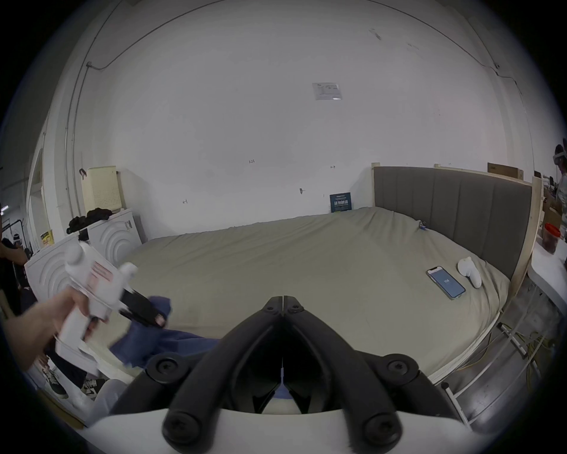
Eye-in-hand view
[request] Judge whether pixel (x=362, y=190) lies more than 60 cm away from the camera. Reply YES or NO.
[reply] YES
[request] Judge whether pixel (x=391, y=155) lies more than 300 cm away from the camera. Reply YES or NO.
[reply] NO
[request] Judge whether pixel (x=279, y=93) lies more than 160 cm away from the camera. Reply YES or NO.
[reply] NO
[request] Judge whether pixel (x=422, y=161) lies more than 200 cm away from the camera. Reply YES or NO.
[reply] NO
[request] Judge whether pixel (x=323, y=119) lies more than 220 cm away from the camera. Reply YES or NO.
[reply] NO
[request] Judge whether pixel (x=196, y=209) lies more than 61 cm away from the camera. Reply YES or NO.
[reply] YES
